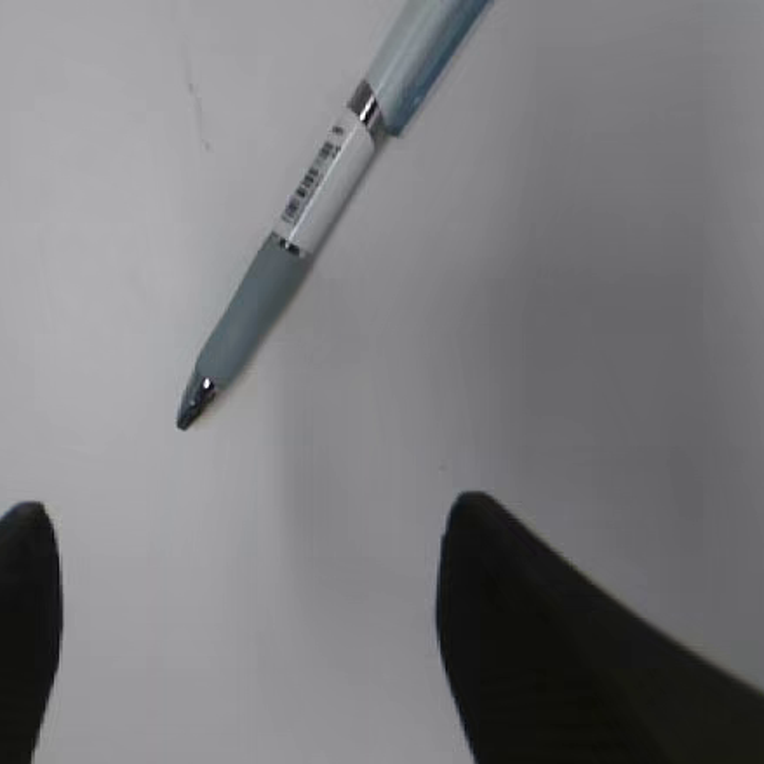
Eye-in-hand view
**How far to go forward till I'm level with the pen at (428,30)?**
104 mm forward.

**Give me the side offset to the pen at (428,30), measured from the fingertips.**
Around 41 mm right.

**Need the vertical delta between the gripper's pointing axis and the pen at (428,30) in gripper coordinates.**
I'd say 66 mm up.

